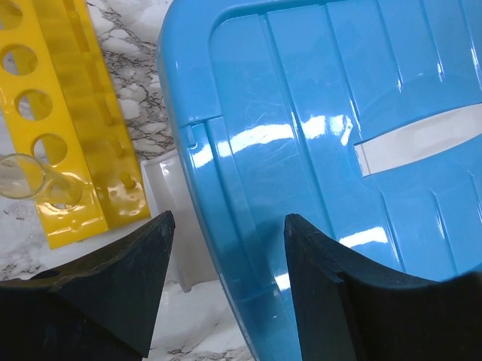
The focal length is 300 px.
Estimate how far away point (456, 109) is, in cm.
20.4
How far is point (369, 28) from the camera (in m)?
0.182
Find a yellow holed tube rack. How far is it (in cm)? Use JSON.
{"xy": [42, 37], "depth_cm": 20.5}
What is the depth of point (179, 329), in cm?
30.7
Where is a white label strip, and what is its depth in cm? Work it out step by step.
Location: (431, 135)
Edges: (415, 122), (428, 156)
Apparent size = √((428 - 415)² + (156 - 122)²) = 36 px
True size ≈ 2.5 cm
Distance = focal length × true size / apparent size = 300 × 2.5 / 36 = 20.8 cm
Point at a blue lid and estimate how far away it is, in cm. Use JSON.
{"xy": [276, 86], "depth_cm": 15.8}
